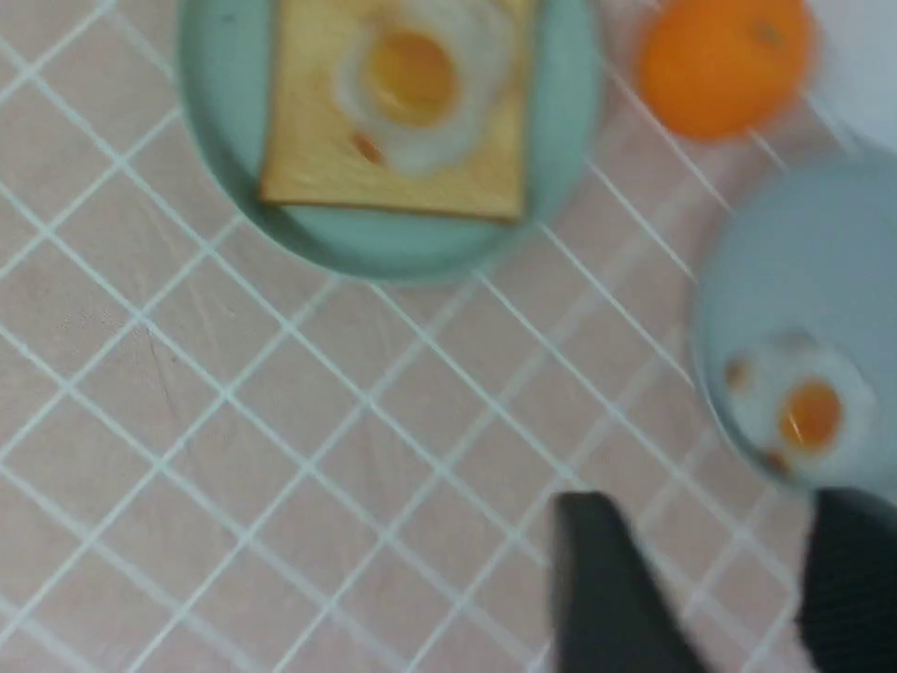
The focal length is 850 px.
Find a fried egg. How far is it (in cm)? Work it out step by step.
Position in the image: (424, 68)
Opposite edges: (334, 87), (502, 87)
Span in pixels = 502 − 334 = 168 px
Physical span ≈ 7.1 cm
Depth = focal length × physical span / span in pixels = 850 × 7.1 / 168 = 35.9 cm
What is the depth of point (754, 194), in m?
0.444
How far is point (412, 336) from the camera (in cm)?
39.1
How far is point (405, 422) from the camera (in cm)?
38.9
